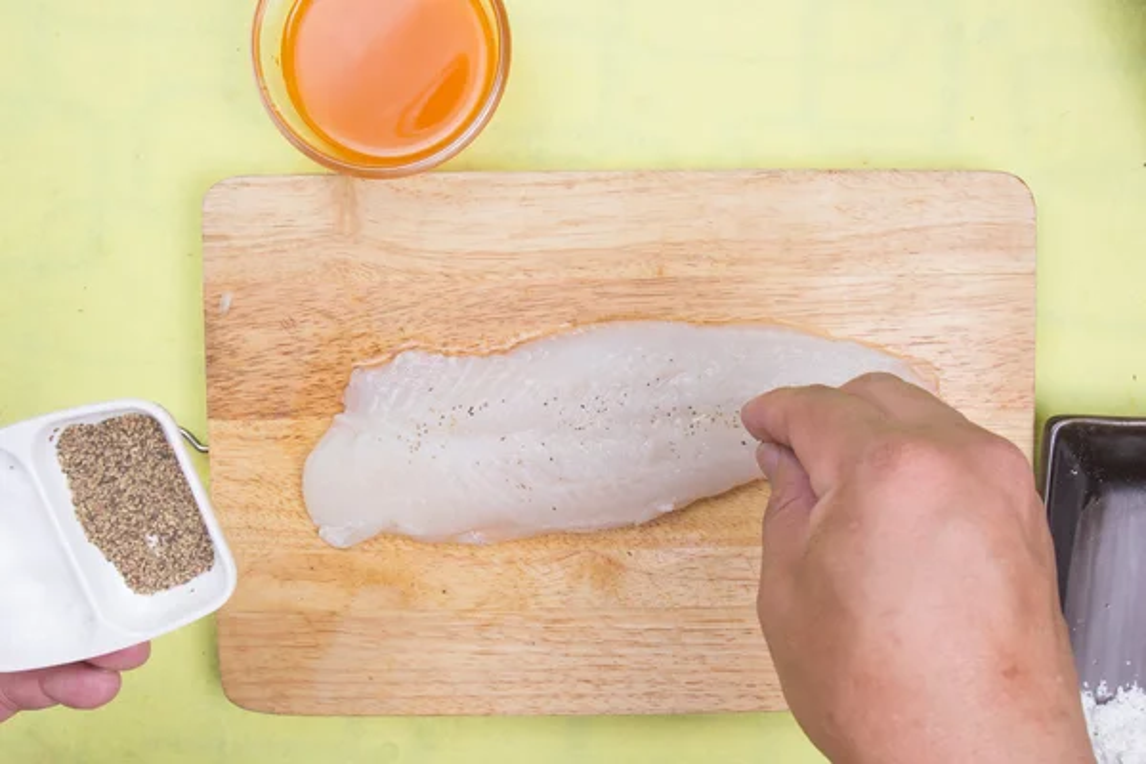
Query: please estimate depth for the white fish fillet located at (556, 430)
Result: Approximately 23.2 inches.
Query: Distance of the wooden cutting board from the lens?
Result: Approximately 23.2 inches.
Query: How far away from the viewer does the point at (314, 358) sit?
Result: Approximately 23.3 inches.
